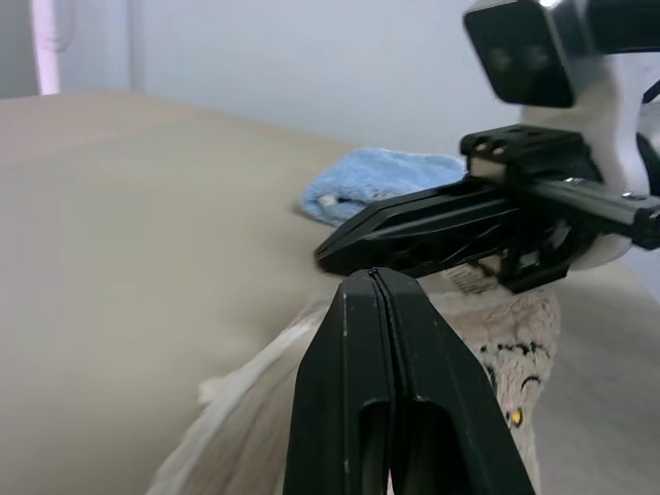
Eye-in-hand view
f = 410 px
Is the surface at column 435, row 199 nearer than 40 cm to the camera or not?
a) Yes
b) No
a

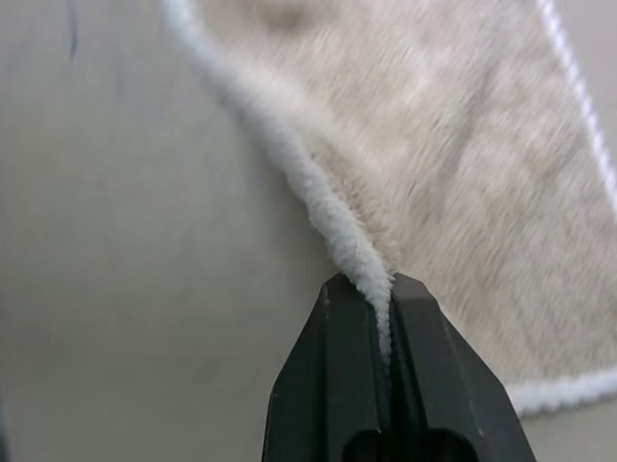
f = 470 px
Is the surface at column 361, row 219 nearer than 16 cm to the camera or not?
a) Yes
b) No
a

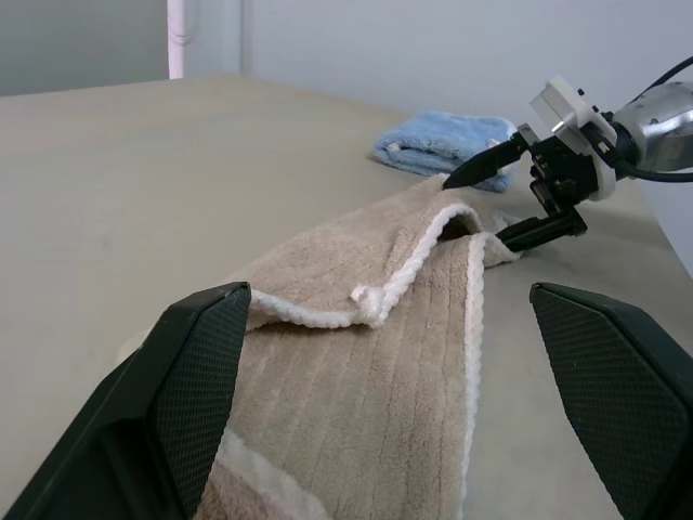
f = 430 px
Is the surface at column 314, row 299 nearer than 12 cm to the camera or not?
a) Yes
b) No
b

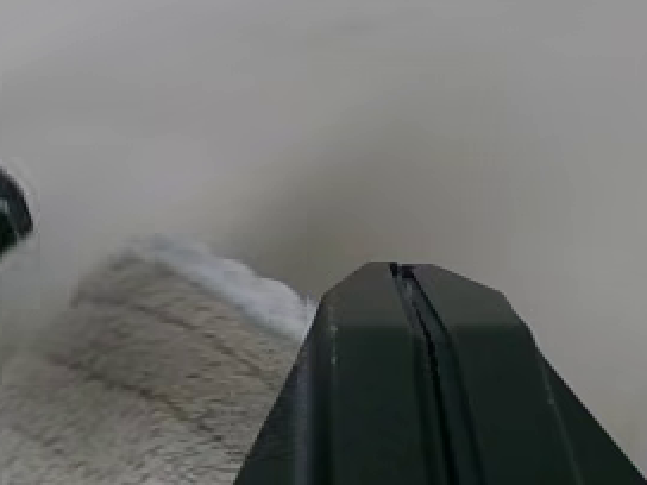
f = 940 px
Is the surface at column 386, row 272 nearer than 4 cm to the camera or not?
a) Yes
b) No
b

